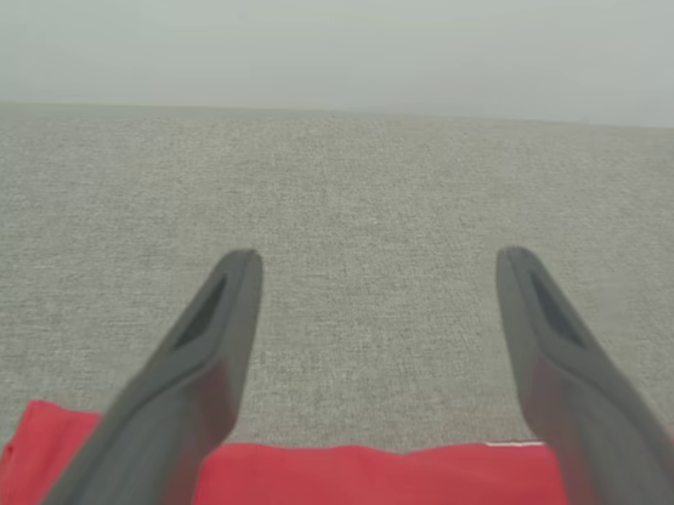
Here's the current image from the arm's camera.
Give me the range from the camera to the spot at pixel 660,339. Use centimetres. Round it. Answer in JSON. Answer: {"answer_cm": 26}
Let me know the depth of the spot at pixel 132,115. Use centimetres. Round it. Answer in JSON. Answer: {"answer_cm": 42}
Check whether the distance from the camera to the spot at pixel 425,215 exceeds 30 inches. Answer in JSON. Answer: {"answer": false}
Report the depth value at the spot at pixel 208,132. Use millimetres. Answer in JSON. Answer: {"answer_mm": 397}
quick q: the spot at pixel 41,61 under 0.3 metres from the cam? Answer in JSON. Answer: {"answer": false}
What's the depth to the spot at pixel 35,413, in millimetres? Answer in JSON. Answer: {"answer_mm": 216}
